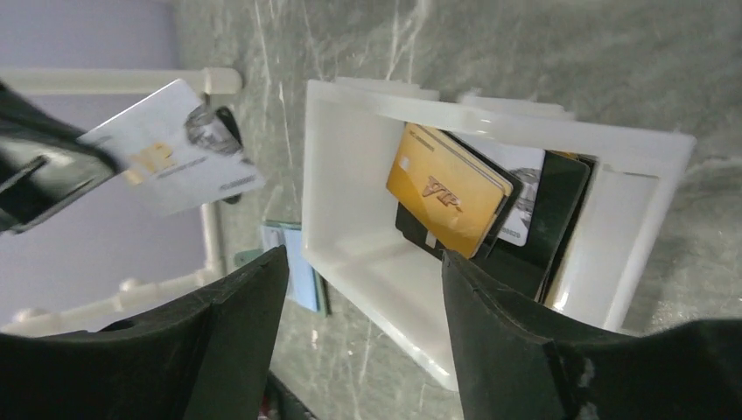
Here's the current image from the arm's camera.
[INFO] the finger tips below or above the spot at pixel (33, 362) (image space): Above.
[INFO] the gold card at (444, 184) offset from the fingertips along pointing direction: 8.5 cm.
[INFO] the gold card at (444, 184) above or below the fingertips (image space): Above.
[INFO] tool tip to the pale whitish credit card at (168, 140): 10.2 cm.
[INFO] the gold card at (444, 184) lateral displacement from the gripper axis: Right 4.7 cm.
